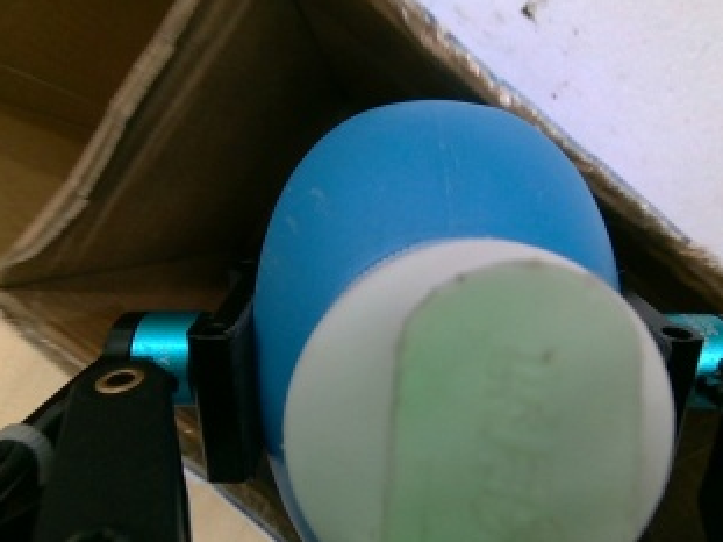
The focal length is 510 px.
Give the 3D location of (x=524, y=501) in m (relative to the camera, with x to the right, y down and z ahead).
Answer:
(0.020, 0.028, 0.061)

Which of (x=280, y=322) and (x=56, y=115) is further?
(x=56, y=115)

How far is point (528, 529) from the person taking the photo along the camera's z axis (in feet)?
0.199

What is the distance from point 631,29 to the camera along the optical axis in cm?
23.7

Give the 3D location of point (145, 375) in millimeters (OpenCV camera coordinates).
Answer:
(-32, 15, 75)

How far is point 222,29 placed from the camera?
0.114 metres

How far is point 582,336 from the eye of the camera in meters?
0.060

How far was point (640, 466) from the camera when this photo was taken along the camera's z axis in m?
0.061

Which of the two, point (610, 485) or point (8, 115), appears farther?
point (8, 115)

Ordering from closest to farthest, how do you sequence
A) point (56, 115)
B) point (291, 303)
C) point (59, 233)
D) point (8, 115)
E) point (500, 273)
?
point (500, 273)
point (291, 303)
point (59, 233)
point (8, 115)
point (56, 115)

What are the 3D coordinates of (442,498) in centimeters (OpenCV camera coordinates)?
(1.0, 2.8, 6.0)

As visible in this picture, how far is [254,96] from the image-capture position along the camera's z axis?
0.150 m

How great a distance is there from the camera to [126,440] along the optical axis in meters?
0.063

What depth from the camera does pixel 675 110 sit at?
0.237m

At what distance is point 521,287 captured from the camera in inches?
2.35

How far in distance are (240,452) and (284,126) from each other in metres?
0.130

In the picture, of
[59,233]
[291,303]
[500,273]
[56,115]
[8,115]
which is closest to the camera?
[500,273]

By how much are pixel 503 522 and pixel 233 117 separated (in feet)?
0.417

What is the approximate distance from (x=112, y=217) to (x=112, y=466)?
84 mm

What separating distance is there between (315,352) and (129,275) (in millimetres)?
108

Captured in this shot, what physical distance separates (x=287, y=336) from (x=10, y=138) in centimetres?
15.6

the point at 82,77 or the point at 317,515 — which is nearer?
the point at 317,515

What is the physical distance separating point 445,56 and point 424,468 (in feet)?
0.233
